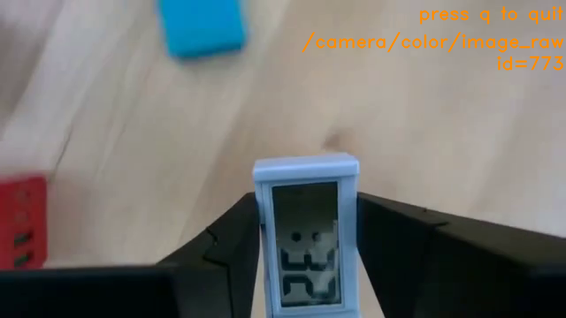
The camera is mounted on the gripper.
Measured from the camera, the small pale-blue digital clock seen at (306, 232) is 10 centimetres away.
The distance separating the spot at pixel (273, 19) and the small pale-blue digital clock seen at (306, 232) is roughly 11 centimetres.
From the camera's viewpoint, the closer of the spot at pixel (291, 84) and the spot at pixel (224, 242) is the spot at pixel (224, 242).
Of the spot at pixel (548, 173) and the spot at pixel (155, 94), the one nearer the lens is the spot at pixel (155, 94).
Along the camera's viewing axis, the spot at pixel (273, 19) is 15 centimetres out.
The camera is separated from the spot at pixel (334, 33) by 15 centimetres.
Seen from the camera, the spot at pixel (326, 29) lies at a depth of 15 centimetres.
